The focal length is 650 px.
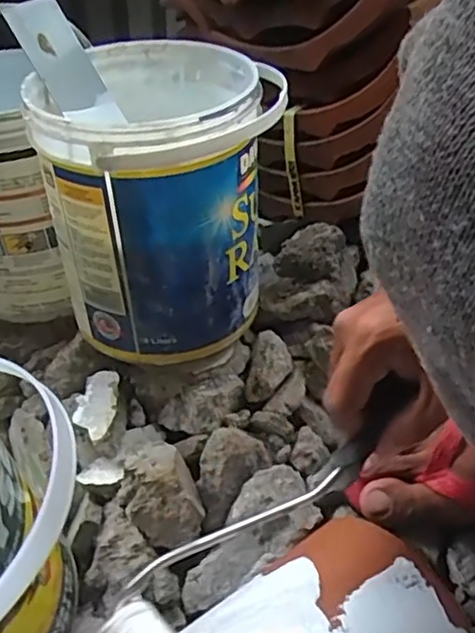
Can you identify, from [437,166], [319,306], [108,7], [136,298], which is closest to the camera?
[437,166]

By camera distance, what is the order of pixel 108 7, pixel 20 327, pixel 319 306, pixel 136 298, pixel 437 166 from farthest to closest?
pixel 108 7, pixel 20 327, pixel 319 306, pixel 136 298, pixel 437 166

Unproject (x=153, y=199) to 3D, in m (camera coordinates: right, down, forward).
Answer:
(-0.056, -0.078, 0.438)

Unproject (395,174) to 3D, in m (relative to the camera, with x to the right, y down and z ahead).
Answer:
(0.038, -0.034, 0.160)

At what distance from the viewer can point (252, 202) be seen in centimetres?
50.1

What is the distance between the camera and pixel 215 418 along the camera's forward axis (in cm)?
54.0

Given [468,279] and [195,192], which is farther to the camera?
[195,192]

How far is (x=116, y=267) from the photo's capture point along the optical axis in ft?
1.558

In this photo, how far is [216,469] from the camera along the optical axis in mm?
491

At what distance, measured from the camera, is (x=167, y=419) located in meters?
0.559

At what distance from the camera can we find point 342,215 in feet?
2.037

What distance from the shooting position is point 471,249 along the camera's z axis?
14.1cm

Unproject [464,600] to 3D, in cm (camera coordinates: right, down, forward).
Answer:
(16.6, 20.8, 47.1)

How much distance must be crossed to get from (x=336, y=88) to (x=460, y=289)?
18.64 inches

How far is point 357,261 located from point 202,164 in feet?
0.851

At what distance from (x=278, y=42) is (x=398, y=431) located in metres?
0.375

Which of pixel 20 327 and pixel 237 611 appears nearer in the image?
pixel 237 611

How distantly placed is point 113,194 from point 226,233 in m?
0.093

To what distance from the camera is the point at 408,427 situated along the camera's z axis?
381 mm

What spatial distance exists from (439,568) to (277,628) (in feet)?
0.533

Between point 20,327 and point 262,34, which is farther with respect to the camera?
point 20,327

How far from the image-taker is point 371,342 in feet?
1.196

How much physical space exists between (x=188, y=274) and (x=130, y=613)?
0.238 metres
